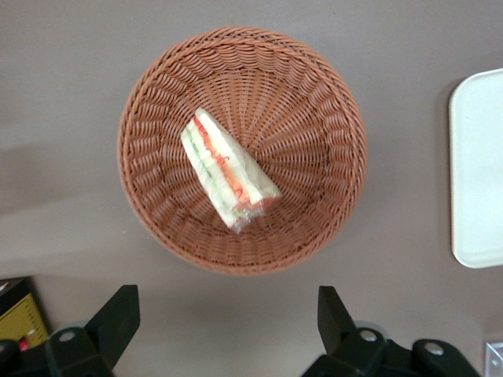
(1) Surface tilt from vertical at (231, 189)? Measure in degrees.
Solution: 49 degrees
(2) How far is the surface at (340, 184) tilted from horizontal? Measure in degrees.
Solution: 63 degrees
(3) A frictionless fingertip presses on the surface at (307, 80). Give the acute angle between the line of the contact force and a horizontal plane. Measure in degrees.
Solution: 24 degrees
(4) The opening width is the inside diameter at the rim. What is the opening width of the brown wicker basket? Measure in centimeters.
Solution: 27.2 centimetres
